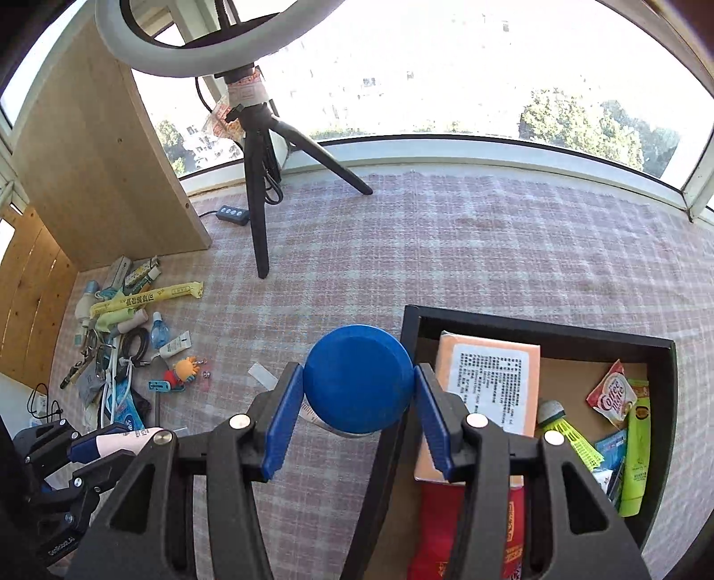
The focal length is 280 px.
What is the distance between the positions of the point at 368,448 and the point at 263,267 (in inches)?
8.69

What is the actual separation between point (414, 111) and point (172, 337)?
447 millimetres

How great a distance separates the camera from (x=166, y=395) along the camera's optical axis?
264 millimetres

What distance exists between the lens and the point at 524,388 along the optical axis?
0.17 meters

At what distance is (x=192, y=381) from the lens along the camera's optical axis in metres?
0.27

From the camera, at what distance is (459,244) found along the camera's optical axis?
28.5 cm

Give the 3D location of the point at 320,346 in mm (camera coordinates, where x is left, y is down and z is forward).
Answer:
(16, 22, 118)

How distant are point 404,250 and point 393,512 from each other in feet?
0.86

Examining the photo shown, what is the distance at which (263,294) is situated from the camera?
0.985ft

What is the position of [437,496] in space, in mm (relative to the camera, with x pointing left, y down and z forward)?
(-60, 152, 163)

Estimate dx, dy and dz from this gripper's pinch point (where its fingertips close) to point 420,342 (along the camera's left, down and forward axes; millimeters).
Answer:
(-56, 5, 116)

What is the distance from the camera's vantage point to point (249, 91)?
17.0cm

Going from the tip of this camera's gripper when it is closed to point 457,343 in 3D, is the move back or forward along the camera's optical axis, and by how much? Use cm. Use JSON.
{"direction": "forward", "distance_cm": 6.1}

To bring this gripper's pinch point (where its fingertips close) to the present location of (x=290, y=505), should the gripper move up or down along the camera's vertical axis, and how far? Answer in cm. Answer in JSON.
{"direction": "down", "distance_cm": 15.8}

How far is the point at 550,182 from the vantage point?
30.6cm

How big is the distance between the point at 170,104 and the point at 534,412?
592mm

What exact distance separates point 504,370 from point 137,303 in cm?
45.0

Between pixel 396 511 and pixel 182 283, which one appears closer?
pixel 396 511

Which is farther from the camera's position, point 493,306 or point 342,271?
point 342,271

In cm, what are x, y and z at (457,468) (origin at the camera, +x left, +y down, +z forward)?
(-2.8, 4.8, 6.2)

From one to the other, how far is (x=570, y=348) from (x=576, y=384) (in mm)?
44

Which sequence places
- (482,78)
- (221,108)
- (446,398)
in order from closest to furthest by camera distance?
(446,398), (221,108), (482,78)

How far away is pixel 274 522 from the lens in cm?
19.0

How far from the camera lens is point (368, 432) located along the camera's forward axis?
108 millimetres

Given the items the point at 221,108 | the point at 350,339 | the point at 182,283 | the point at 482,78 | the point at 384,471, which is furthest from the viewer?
the point at 182,283

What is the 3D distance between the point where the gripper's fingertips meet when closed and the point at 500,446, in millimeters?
78

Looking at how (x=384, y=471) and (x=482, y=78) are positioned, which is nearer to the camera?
(x=384, y=471)
